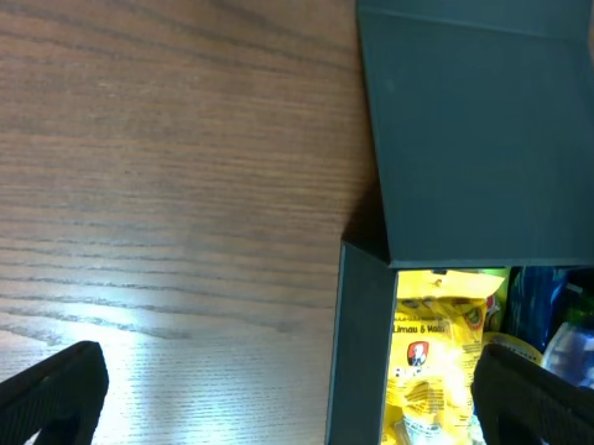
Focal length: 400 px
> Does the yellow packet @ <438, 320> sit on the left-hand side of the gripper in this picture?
No
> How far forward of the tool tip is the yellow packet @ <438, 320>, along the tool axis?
0.143 m
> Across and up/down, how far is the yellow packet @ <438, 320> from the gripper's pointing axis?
0.102 m to the right, then 0.105 m down
